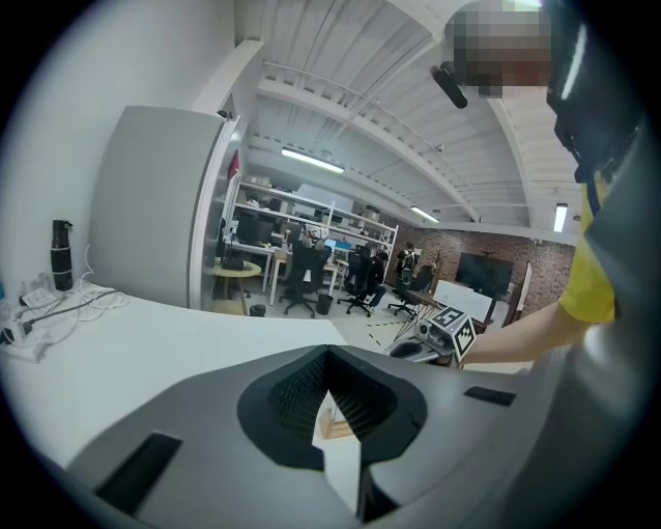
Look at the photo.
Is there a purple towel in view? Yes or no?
No
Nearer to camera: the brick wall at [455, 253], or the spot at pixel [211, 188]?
The spot at pixel [211, 188]
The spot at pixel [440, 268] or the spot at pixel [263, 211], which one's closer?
The spot at pixel [263, 211]
